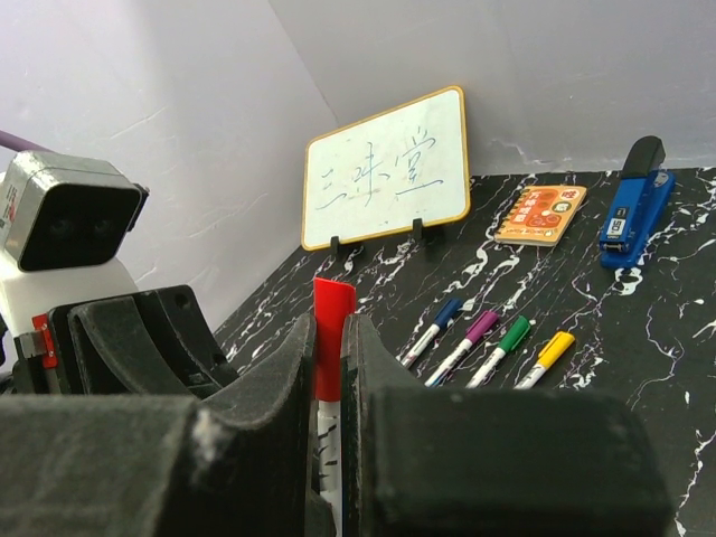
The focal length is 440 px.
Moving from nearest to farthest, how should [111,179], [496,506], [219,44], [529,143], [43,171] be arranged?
[496,506] < [43,171] < [111,179] < [529,143] < [219,44]

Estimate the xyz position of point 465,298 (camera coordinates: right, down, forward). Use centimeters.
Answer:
(12.4, 2.9, 50.9)

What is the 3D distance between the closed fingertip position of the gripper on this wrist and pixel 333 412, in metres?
0.031

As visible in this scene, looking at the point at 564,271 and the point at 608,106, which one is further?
the point at 608,106

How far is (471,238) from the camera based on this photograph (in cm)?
58.7

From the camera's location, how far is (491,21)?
0.550 metres

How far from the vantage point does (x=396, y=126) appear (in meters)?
0.689

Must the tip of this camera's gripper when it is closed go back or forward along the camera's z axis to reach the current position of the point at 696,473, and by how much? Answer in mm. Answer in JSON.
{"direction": "forward", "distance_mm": 131}

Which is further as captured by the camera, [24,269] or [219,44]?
[219,44]

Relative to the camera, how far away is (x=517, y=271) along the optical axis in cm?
50.0

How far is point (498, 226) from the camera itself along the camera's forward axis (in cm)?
57.8

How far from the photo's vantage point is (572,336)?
0.391 meters

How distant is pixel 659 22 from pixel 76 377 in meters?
0.573

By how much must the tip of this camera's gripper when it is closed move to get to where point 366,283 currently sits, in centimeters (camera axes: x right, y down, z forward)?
(1.9, -0.1, 48.3)

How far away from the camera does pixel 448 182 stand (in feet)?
2.013

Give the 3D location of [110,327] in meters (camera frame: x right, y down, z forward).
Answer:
(-0.092, 0.020, 0.161)

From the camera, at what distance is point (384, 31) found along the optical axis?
2.181 ft

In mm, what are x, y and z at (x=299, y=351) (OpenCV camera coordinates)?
(-14, 19, 104)

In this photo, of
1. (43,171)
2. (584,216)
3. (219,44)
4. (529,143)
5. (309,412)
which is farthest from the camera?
(219,44)

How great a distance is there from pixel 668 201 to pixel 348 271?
415mm

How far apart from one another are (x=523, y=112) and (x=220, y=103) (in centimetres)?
48.2

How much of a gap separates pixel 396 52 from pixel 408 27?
48 mm

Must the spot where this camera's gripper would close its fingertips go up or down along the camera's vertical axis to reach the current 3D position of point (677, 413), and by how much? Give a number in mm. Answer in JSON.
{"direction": "down", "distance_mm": 84}

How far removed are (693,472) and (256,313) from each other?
1.936 ft

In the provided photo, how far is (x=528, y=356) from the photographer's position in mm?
409

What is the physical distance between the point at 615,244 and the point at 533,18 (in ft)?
0.957

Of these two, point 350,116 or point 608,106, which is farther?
point 350,116
